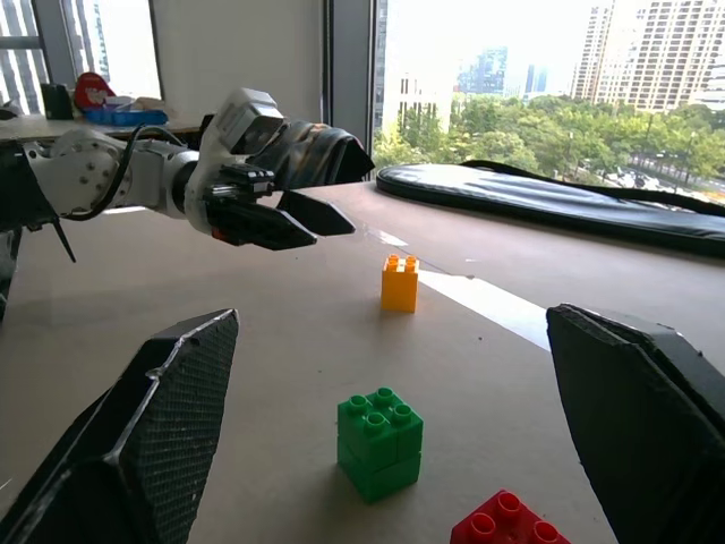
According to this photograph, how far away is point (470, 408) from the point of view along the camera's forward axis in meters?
0.278

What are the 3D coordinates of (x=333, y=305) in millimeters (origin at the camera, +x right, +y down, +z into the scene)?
(-18, 28, 407)

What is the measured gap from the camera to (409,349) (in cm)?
34.2

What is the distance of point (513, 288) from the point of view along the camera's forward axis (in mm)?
442

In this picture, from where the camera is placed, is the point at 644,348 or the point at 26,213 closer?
the point at 644,348

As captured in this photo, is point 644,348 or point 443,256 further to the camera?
point 443,256

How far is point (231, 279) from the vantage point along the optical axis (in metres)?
0.451

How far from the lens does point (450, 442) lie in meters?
0.252

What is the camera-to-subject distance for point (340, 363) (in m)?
0.324

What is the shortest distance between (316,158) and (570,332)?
1054 mm

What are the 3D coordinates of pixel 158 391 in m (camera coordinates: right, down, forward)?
(-0.029, 0.017, 0.067)

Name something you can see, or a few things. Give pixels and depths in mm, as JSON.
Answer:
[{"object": "yellow cube", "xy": [400, 282], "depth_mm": 388}]

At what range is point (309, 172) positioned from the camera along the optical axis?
3.543 feet

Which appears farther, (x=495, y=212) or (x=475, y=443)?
(x=495, y=212)

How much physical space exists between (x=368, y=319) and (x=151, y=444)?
32.5cm

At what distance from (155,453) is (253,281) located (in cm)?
38.9

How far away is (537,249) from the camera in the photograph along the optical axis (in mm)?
548

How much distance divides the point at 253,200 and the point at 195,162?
62 millimetres
